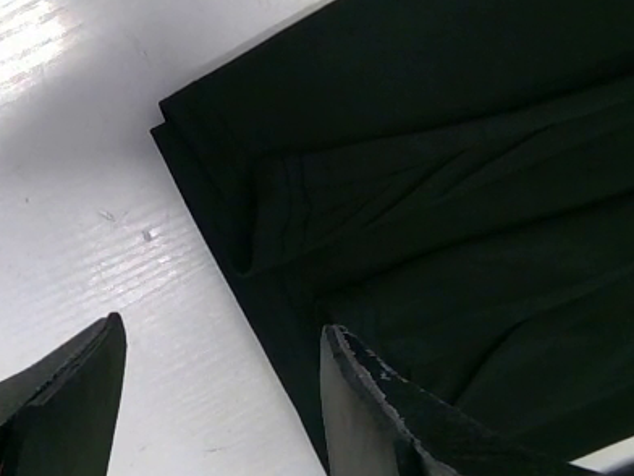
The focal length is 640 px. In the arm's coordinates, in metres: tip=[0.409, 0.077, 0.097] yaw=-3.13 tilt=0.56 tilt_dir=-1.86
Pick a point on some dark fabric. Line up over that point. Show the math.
Dark fabric: pixel (492, 167)
Going straight down, the gripper lands at: (189, 231)
Error right in the image ≈ 0.112 m
Error up in the image ≈ 0.022 m
Image right, in the arm's axes = (cos(yaw), sin(yaw)) = (cos(-3.13), sin(-3.13)) = (-1.000, -0.012)
Image up, in the arm's axes = (-sin(yaw), cos(yaw)) = (0.012, -1.000)
Move = error right × image right + error up × image up = 0.112 × (-1.000, -0.012) + 0.022 × (0.012, -1.000) = (-0.112, -0.023) m
Target = tip + move = (0.409, 0.077) + (-0.112, -0.023) = (0.297, 0.054) m
Length of the move = √((-0.112)² + (-0.023)²) = 0.114 m
Already lined up (within 0.02 m)? 0.114 ≥ 0.02, so no
